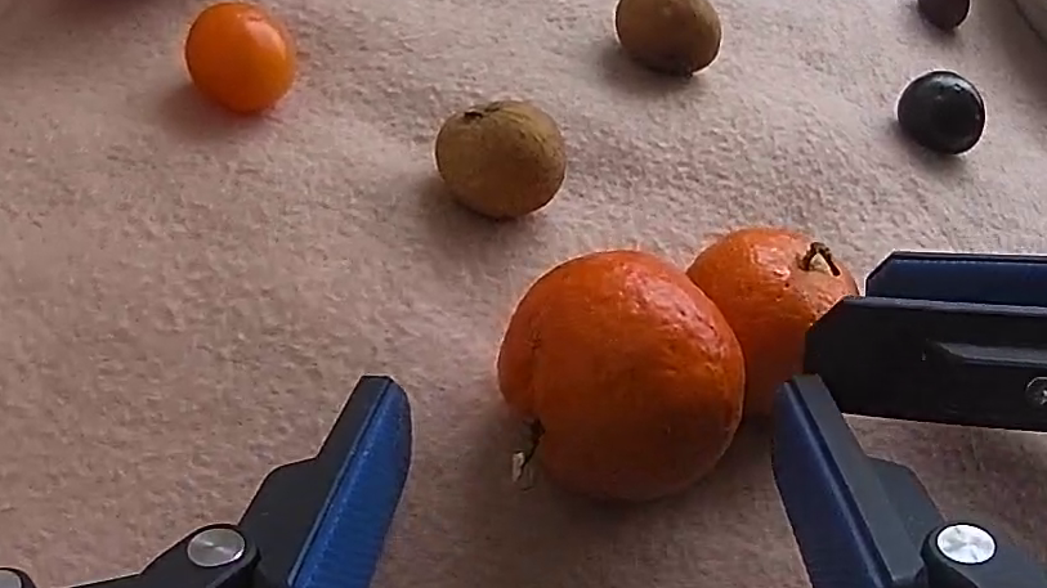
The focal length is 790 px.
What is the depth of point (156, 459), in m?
0.111
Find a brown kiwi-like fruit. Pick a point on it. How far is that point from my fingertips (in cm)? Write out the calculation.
Where the fingertips would meet: at (589, 394), depth ≈ 13.1 cm
Brown kiwi-like fruit: at (667, 26), depth ≈ 20.7 cm
Forward = object depth - fingertip depth = 20.7 - 13.1 = 7.6 cm
Right of the fingertips ≈ 2.1 cm
Down from the fingertips ≈ -7.8 cm
Straight-line distance = √(forward² + right² + down²) = √(7.6² + 2.1² + (-7.8)²) = 11.1 cm
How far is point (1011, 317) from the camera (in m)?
0.107
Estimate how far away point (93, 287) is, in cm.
12.5
